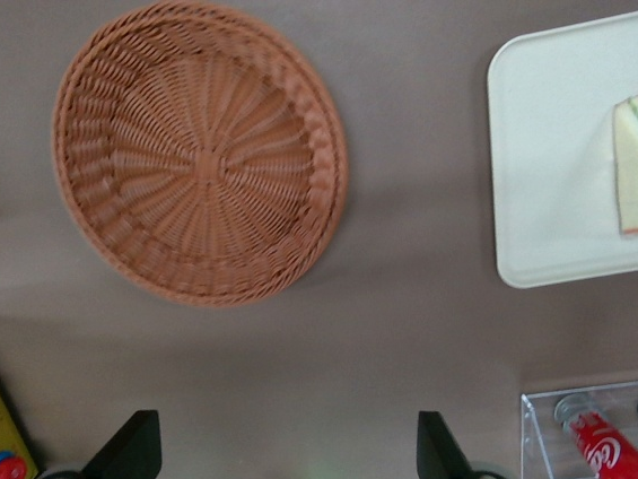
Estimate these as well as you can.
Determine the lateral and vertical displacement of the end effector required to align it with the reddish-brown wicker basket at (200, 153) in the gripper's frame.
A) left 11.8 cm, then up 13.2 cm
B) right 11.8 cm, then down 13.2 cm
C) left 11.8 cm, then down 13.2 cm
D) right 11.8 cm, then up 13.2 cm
A)
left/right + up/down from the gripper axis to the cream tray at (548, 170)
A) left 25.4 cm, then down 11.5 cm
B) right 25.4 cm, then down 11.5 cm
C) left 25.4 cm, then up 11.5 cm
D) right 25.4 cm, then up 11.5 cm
D)
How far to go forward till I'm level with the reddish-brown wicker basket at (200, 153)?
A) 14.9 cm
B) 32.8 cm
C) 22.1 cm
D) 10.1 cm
B)
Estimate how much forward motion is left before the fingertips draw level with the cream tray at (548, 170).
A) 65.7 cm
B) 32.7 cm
B)
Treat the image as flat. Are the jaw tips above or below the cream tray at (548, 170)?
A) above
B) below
B)
